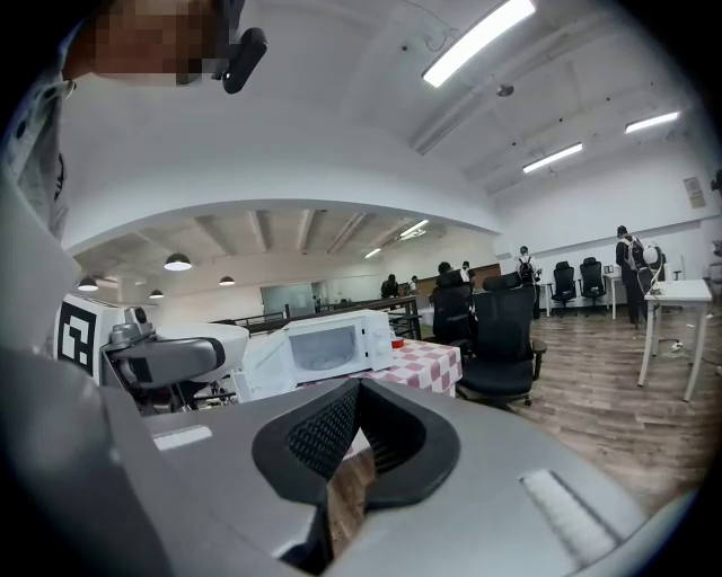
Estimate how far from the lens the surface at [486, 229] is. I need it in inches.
I'd say 124.8 in.

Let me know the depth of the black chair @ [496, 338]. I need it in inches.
45.4 in, roughly.

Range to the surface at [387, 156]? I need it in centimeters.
The camera is 207.4 cm from the surface at [387, 156].

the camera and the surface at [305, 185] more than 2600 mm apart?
no

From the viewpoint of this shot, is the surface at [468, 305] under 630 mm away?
no

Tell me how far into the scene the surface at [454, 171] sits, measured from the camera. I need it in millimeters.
2835 mm.

